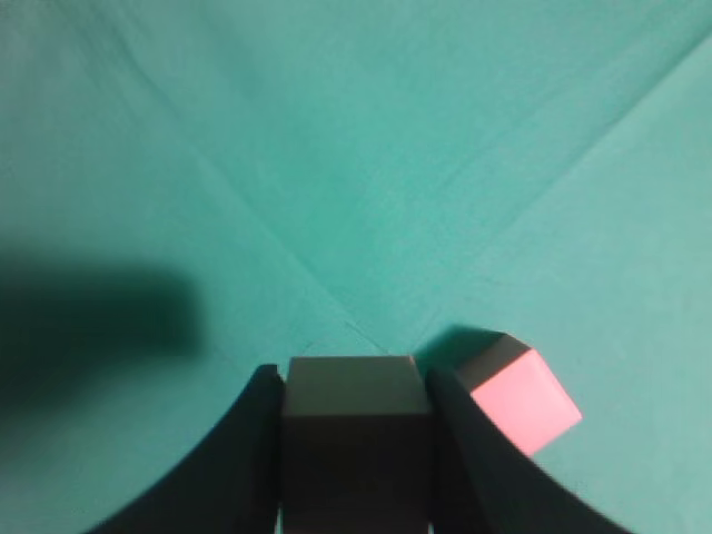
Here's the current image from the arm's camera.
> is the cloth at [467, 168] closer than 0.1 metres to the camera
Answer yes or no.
No.
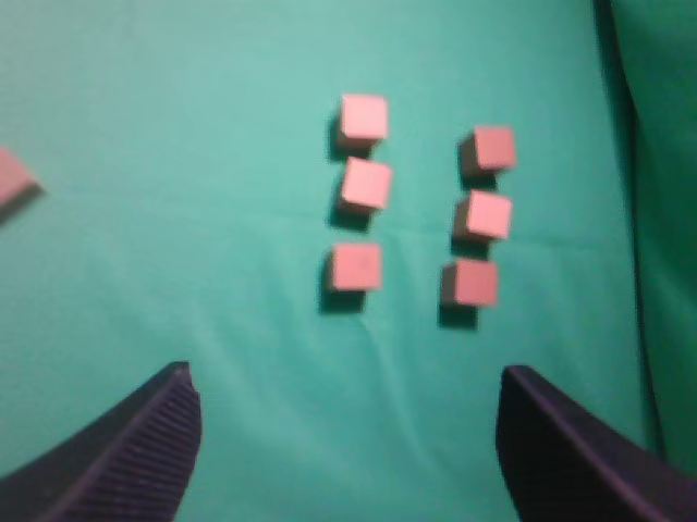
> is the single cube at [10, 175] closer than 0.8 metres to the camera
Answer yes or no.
Yes.
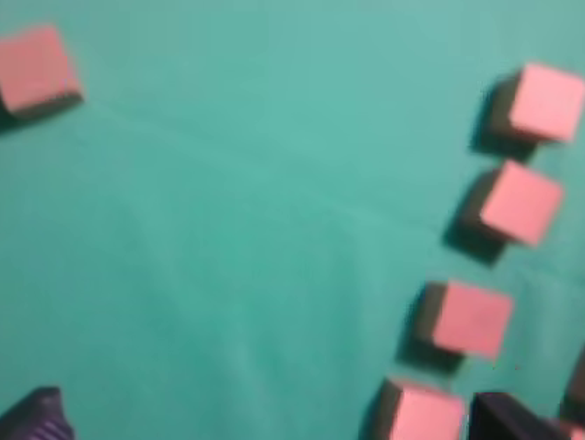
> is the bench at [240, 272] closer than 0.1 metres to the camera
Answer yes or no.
No.
